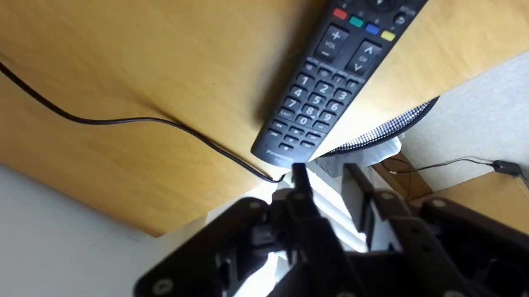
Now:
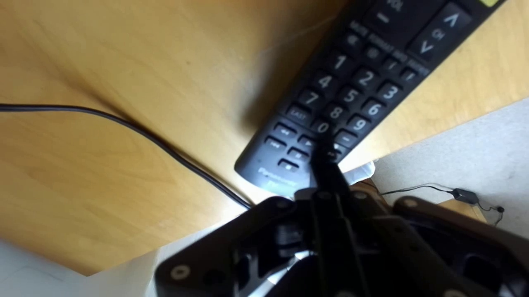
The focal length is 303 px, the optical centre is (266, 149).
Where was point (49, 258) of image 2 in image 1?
[129, 224]
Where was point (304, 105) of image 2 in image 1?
[288, 107]
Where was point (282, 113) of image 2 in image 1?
[275, 113]
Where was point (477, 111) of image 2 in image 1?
[420, 100]
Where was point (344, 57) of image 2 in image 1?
[307, 78]
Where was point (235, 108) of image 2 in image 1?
[247, 110]
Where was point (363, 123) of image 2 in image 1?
[329, 116]
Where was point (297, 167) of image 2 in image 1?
[292, 148]
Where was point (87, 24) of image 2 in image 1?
[151, 67]
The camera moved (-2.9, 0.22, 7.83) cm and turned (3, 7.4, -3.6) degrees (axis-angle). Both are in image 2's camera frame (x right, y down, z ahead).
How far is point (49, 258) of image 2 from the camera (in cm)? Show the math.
In image 1: (129, 224)
Lens distortion: small
Without the rotation = (129, 224) rotated by (-3, -7.4, 3.6) degrees = (71, 236)
Shift in x = 71 - 49 = 22 px
Pixels from centre = 71 - 266 = -195 px
Depth = (focal length × move right - pixels from centre × move ahead) / shift = (303 × (-2.9) - (-195) × 7.83) / 22 = (-878.7 - (-1526.85)) / 22 = 648.15 / 22 = 29.5 cm
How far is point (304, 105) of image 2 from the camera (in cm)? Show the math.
In image 1: (288, 107)
Lens distortion: small
Without the rotation = (288, 107) rotated by (-3, -7.4, 3.6) degrees = (251, 123)
Shift in x = 251 - 304 = -53 px
Pixels from centre = 251 - 266 = -15 px
Depth = (focal length × move right - pixels from centre × move ahead) / shift = (303 × (-2.9) - (-15) × 7.83) / (-53) = (-878.7 - (-117.45)) / (-53) = -761.25 / (-53) = 14.4 cm
